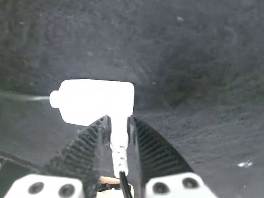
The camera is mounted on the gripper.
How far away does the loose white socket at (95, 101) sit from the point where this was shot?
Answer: 0.133 meters
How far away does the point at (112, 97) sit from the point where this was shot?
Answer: 0.130 meters
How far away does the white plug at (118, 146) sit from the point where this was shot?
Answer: 0.116 meters
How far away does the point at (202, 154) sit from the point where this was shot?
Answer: 0.174 meters
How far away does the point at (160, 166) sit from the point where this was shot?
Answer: 0.085 meters
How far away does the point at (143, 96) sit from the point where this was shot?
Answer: 0.131 meters
